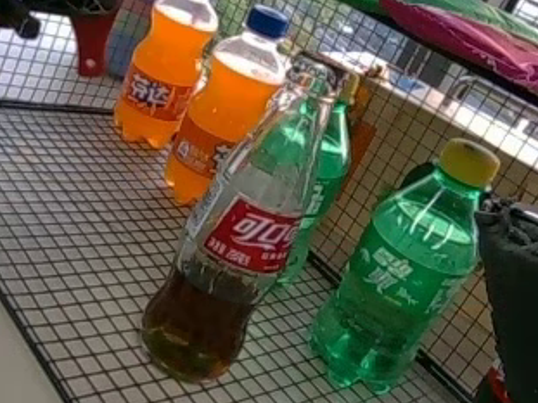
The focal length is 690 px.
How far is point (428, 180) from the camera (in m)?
0.389
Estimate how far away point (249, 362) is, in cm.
39.4
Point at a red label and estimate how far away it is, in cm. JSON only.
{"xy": [253, 239], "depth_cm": 33.7}
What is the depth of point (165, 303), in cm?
36.0
